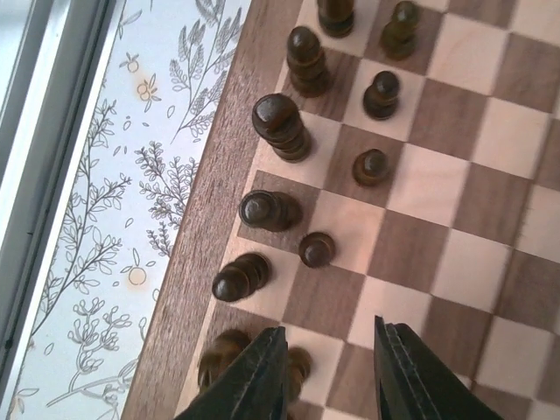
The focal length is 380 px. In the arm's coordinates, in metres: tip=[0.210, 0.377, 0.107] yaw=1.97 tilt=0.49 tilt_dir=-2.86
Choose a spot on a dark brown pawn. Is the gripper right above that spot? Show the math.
Dark brown pawn: at (398, 32)
Spot straight below the gripper: (331, 296)
Error right in the image ≈ 0.027 m
Error up in the image ≈ 0.108 m
Image right, in the arm's axes = (cos(yaw), sin(yaw)) = (cos(1.97), sin(1.97)) = (-0.389, 0.921)
Image up, in the arm's axes = (-sin(yaw), cos(yaw)) = (-0.921, -0.389)
Move = error right · image right + error up · image up = 0.027 · (-0.389, 0.921) + 0.108 · (-0.921, -0.389) = (-0.110, -0.017) m
Target = tip + move = (0.210, 0.377) + (-0.110, -0.017) = (0.100, 0.360) m
Length of the move = √((-0.110)² + (-0.017)²) = 0.111 m
Lined up (within 0.02 m)? 0.111 ≥ 0.02, so no
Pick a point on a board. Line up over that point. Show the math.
Board: at (500, 247)
Spot straight below the gripper: (331, 296)
Error right in the image ≈ 0.075 m
Error up in the image ≈ 0.021 m
Image right, in the arm's axes = (cos(yaw), sin(yaw)) = (cos(1.97), sin(1.97)) = (-0.389, 0.921)
Image up, in the arm's axes = (-sin(yaw), cos(yaw)) = (-0.921, -0.389)
Move = error right · image right + error up · image up = 0.075 · (-0.389, 0.921) + 0.021 · (-0.921, -0.389) = (-0.049, 0.061) m
Target = tip + move = (0.210, 0.377) + (-0.049, 0.061) = (0.161, 0.438) m
Length of the move = √((-0.049)² + 0.061²) = 0.078 m
Already lined up (within 0.02 m)? 0.078 ≥ 0.02, so no
